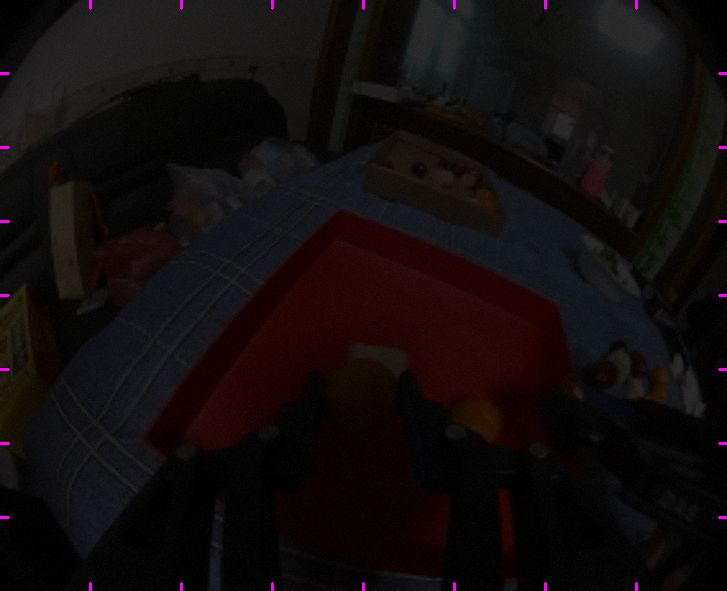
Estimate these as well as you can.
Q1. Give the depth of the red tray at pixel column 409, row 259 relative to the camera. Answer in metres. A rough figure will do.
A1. 0.25 m

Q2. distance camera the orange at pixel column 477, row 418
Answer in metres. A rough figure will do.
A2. 0.14 m

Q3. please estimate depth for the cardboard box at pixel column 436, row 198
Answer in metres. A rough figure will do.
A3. 0.34 m

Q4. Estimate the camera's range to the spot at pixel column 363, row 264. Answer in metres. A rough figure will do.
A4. 0.25 m

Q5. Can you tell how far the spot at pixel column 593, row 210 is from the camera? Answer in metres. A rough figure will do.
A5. 0.64 m

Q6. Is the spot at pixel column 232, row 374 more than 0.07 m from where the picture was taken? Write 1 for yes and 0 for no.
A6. 1

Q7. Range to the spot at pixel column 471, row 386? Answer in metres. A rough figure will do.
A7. 0.18 m

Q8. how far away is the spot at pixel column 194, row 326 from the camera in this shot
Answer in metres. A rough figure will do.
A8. 0.16 m

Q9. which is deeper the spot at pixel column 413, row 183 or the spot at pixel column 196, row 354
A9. the spot at pixel column 413, row 183

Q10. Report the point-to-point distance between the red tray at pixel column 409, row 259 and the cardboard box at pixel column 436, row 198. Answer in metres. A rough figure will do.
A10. 0.14 m

